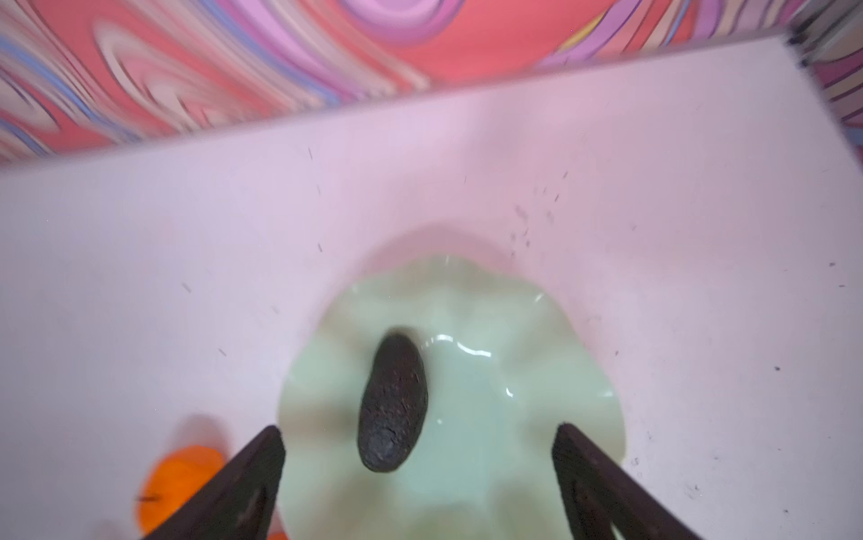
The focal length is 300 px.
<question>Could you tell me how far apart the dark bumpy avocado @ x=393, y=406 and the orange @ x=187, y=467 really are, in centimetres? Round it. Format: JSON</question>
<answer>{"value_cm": 17}</answer>
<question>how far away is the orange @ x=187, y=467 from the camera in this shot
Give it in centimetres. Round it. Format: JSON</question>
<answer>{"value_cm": 24}</answer>
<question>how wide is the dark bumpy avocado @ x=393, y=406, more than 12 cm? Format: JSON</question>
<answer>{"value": false}</answer>
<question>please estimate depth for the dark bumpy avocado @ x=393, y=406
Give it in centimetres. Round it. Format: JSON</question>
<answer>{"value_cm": 22}</answer>
